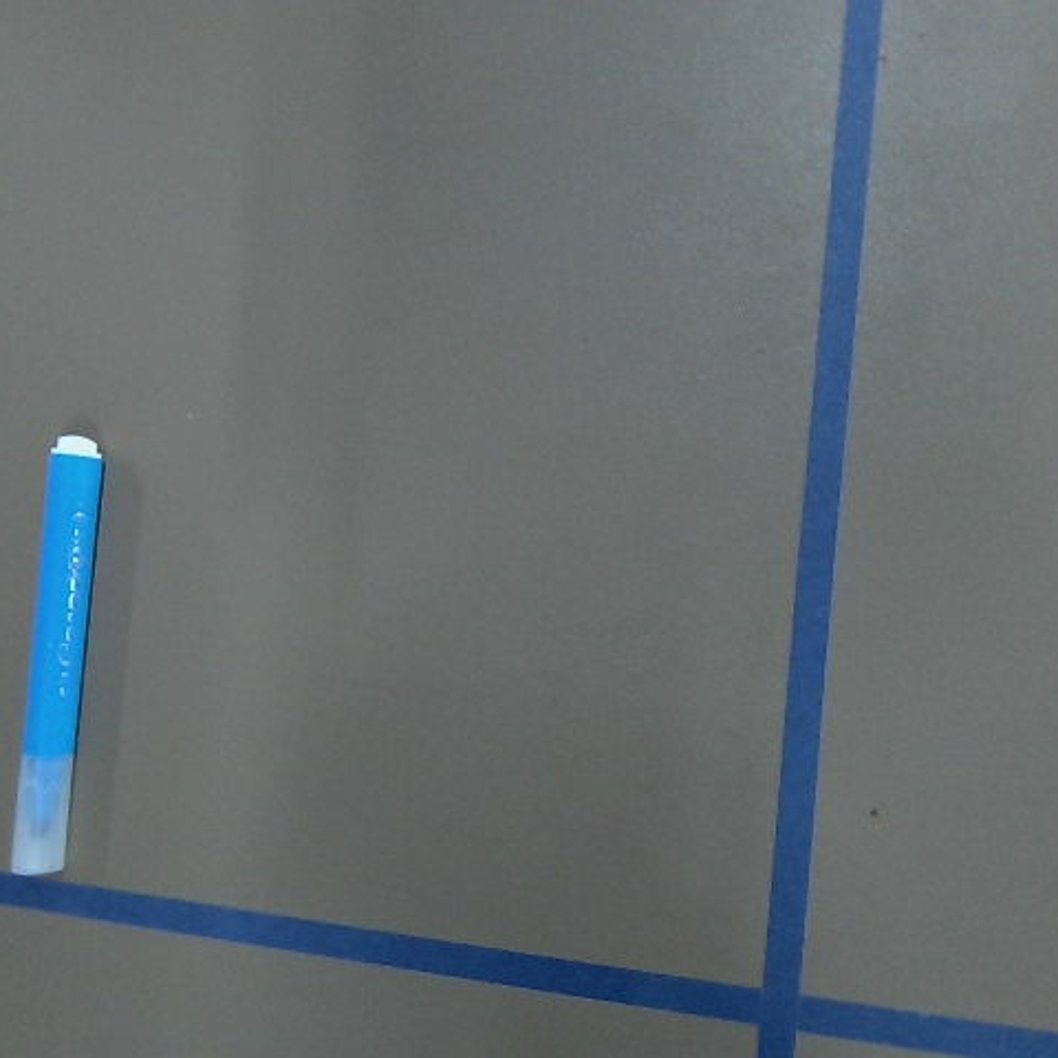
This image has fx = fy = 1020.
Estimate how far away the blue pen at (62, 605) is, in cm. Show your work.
Actual span ≈ 13.6 cm
Edge pixels: (37, 873), (78, 436)
Span in the image = √((78 − 37)² + (873 − 436)²) = 439 px
Depth = focal length × actual span / span in the image = 1020 × 13.6 / 439 = 31.6 cm
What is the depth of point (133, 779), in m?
0.316
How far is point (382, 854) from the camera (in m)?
0.302
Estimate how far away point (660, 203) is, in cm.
30.4
